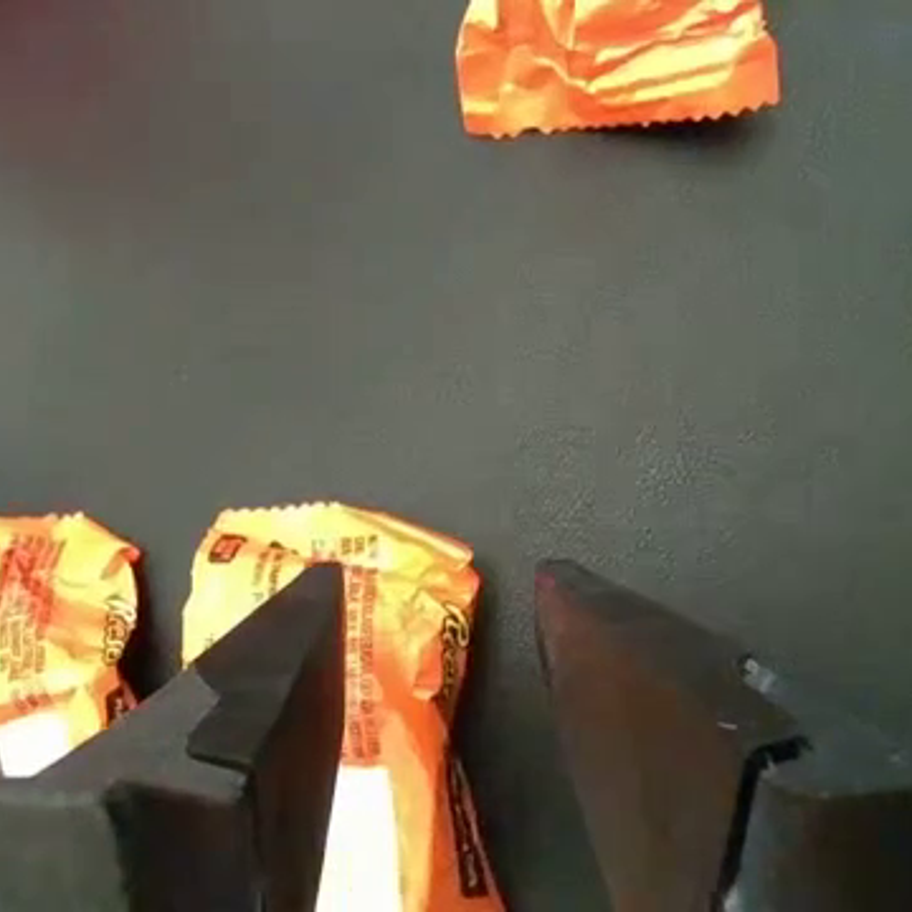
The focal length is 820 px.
What's the sideways correction so the jaws line up with the orange-wrapped candy at (391, 621)? Tell me briefly. That's 0.5 cm left.
After a 2 cm push forward along its pointing axis, is the end effector still shy of the orange-wrapped candy at (391, 621)? no
